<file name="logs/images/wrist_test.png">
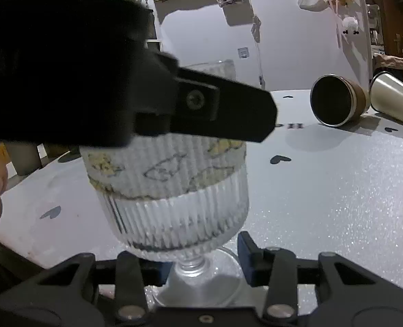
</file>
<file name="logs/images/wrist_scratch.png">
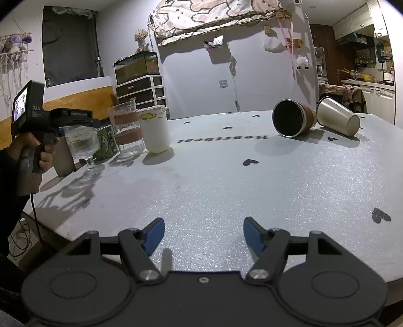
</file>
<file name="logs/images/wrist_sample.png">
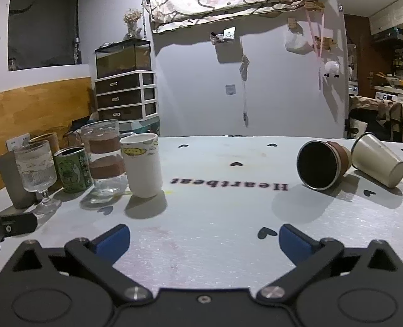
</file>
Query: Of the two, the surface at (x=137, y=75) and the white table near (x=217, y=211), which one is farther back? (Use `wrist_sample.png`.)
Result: The surface at (x=137, y=75).
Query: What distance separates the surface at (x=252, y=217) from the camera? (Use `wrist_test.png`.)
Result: 19.7 centimeters.
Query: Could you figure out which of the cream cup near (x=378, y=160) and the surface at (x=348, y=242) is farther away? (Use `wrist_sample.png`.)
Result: The cream cup near (x=378, y=160).
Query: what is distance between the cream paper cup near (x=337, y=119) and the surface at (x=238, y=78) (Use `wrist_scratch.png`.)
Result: 100.3 centimeters.
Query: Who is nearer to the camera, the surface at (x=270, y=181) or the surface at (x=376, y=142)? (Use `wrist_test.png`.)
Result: The surface at (x=270, y=181).
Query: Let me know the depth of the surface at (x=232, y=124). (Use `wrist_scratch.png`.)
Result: 53.9 centimeters.
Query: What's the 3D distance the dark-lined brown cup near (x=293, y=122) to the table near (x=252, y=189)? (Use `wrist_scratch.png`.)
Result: 23.3 centimeters.
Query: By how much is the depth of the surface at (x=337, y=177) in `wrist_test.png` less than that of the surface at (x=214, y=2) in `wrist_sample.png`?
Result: 84.1 centimeters.
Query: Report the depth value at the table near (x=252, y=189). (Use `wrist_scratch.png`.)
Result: 22.2 centimeters.
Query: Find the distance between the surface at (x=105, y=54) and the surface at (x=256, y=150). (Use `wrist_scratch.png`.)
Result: 178.2 centimeters.
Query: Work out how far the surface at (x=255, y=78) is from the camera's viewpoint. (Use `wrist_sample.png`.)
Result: 120.4 centimeters.
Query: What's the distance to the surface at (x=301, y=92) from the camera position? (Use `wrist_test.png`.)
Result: 63.4 centimeters.
